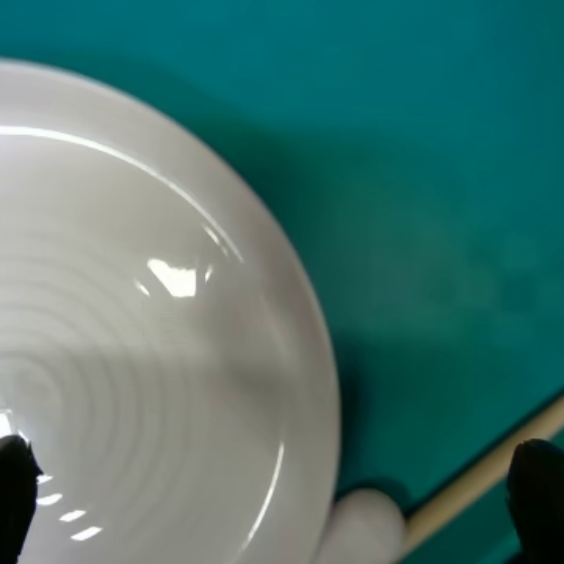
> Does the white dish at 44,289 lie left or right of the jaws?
left
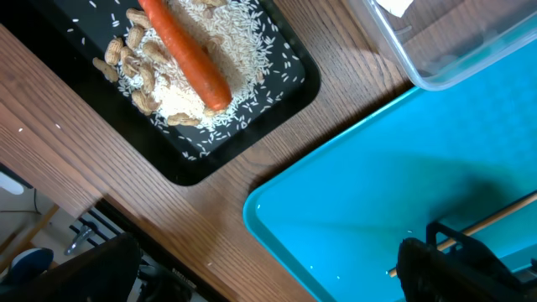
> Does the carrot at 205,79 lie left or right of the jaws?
left
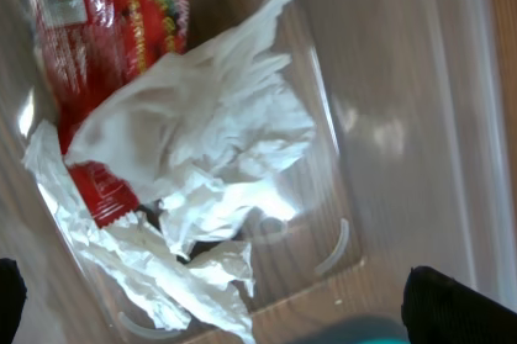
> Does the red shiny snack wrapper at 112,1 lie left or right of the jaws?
left
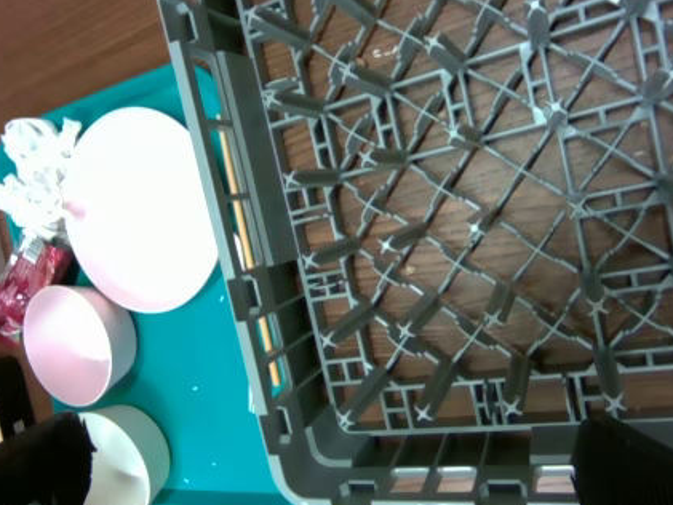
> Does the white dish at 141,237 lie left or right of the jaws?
left
